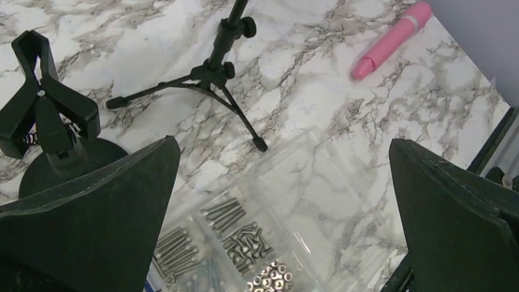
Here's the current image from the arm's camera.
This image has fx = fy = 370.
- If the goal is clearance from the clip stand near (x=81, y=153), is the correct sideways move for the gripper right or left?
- Right
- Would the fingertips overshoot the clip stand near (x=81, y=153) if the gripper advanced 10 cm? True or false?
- True
